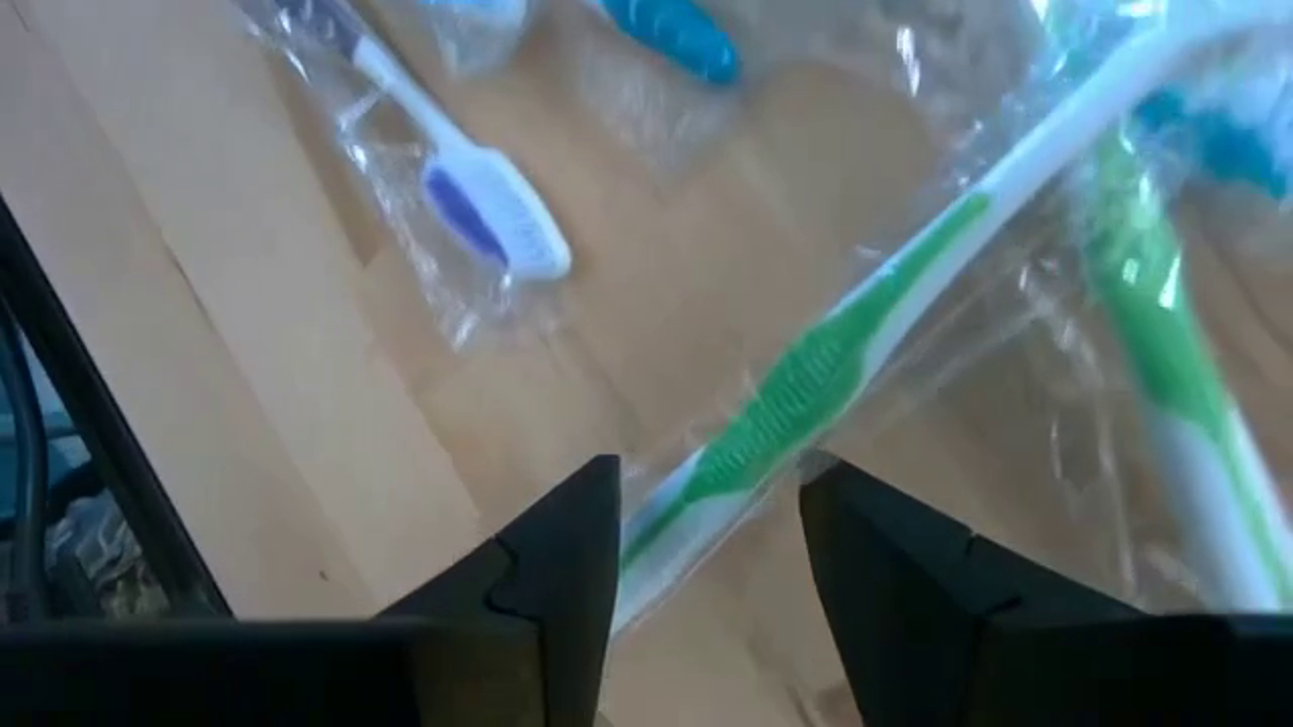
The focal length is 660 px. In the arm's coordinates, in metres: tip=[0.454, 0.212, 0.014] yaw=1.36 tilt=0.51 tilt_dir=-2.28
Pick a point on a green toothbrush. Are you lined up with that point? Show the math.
Green toothbrush: at (797, 394)
Where the gripper would land: (732, 467)
Gap right in the image ≈ 0.011 m
Gap up in the image ≈ 0.014 m
Image right, in the arm's axes = (cos(yaw), sin(yaw)) = (cos(1.36), sin(1.36)) = (0.209, 0.978)
Image up, in the arm's axes = (-sin(yaw), cos(yaw)) = (-0.978, 0.209)
Move = gap right × image right + gap up × image up = 0.011 × (0.209, 0.978) + 0.014 × (-0.978, 0.209) = (-0.011, 0.014) m
Goal = tip + move = (0.454, 0.212) + (-0.011, 0.014) = (0.443, 0.226) m
Distance to move = √((-0.011)² + 0.014²) = 0.018 m
Lined up (within 0.02 m)? 0.018 < 0.02, so yes
